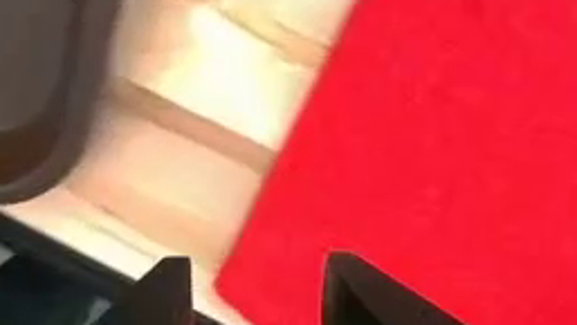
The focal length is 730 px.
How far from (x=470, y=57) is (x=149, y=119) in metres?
0.11

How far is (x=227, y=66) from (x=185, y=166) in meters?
0.05

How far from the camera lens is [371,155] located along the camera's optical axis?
0.23 metres

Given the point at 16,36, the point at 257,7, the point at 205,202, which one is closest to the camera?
the point at 257,7

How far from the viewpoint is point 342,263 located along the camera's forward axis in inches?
4.09

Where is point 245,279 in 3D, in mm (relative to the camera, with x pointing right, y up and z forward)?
(-17, -44, 278)

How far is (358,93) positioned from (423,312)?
141 millimetres

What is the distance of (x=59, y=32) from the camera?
23.8 cm

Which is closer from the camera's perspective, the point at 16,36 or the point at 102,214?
the point at 16,36

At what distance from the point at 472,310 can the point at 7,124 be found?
0.18m

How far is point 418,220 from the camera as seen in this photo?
0.789 feet

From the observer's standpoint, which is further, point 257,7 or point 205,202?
point 205,202

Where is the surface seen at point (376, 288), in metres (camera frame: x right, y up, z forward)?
(0.011, -0.016, 0.094)

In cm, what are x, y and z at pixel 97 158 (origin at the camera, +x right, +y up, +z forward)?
(-7.3, 0.2, 27.0)

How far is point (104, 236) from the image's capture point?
295 millimetres

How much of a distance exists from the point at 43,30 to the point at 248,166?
85 mm

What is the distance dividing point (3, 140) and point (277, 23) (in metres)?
0.12

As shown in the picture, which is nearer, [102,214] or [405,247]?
[405,247]

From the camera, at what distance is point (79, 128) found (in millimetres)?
239

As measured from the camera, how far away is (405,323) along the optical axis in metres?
0.08

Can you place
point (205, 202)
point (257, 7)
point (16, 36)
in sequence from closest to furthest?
point (257, 7) → point (16, 36) → point (205, 202)

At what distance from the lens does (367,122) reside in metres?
0.23

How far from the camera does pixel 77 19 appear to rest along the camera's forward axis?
233 mm
